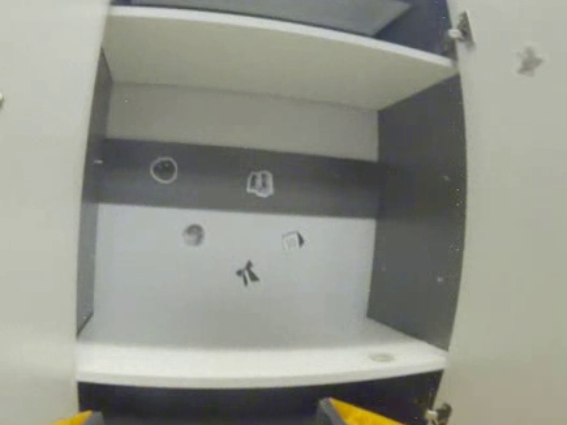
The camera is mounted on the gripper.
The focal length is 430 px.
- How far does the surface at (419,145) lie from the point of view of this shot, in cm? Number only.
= 67.2
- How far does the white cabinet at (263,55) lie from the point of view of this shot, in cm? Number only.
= 56.4
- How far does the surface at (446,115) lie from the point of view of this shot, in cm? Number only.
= 60.3
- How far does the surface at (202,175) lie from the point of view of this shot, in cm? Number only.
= 70.5
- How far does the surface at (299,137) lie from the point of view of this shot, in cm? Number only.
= 76.3
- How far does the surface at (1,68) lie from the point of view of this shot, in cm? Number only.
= 16.3
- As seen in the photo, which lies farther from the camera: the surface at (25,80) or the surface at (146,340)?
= surface at (146,340)
